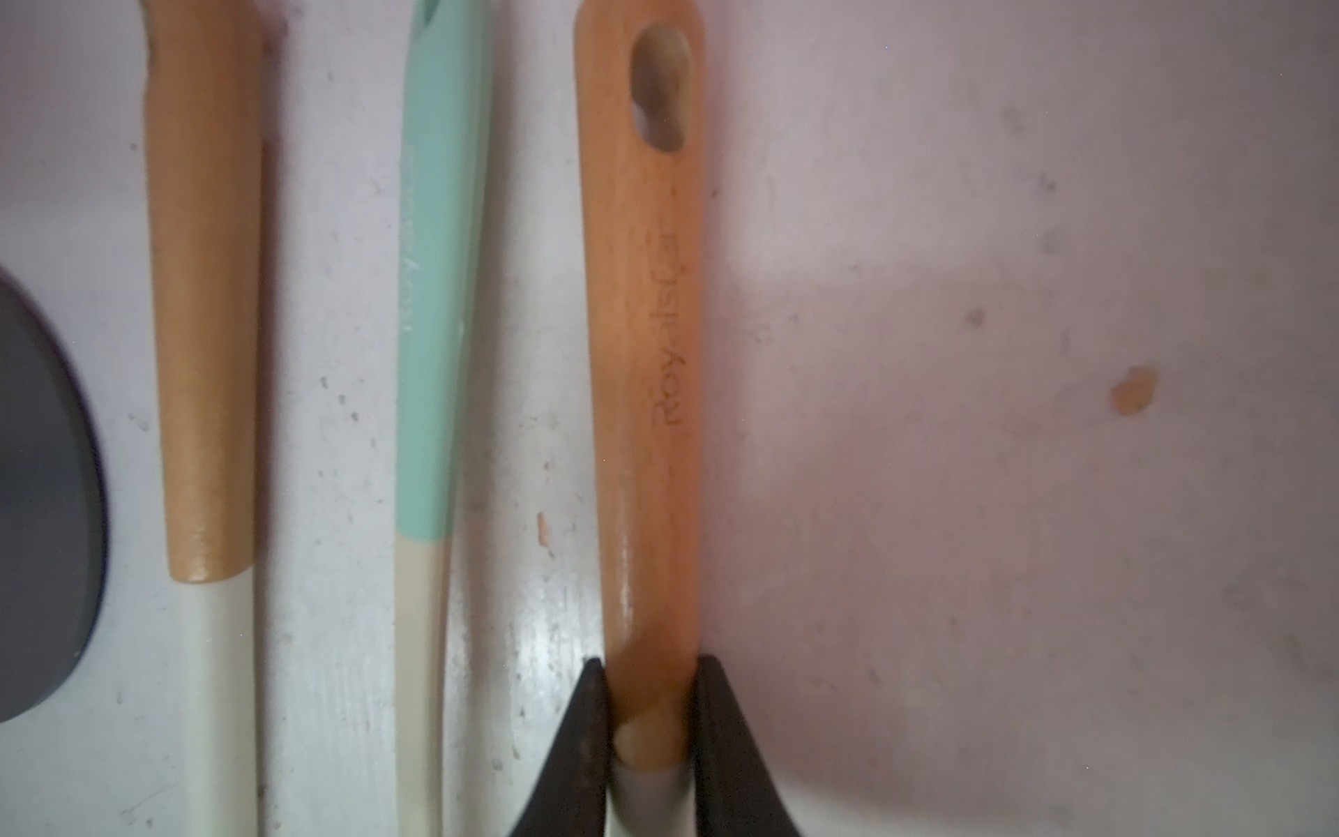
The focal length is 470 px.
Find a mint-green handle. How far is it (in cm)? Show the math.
Location: (448, 77)
Edges: (400, 266), (475, 271)
Size in pixels = √((475 − 400)² + (271 − 266)²) = 75 px
Physical size ≈ 1.4 cm
Depth = focal length × physical size ÷ size in pixels = 470 × 1.4 ÷ 75 = 8.8 cm
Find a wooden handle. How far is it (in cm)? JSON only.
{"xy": [206, 39], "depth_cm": 9.9}
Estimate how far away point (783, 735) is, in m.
0.098
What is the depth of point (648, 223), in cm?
7.6
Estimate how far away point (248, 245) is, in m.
0.108
